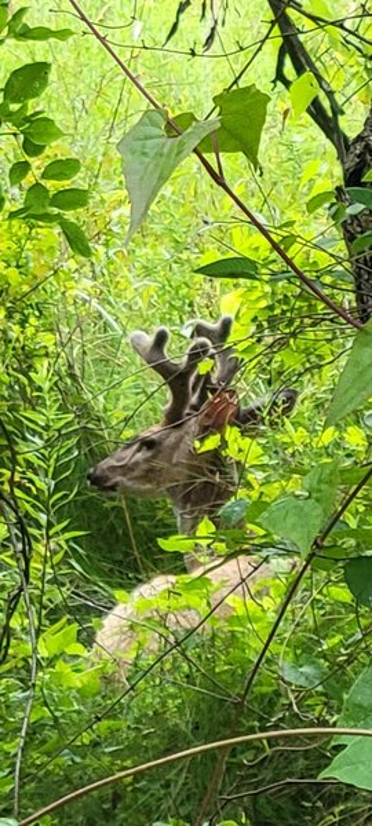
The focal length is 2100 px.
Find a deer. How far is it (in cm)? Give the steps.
Pixel: (185, 483)
Opposite edges: (124, 676), (210, 324)
Span in the image = sqrt((210 - 124)**2 + (676 - 324)**2) = 362 px
True span ~ 75.6 cm
Distance from the camera = focal length * true span / span in the image = 2100 * 75.6 / 362 = 438.6 cm
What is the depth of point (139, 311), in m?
5.111
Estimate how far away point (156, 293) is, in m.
4.965
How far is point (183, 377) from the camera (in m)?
4.620
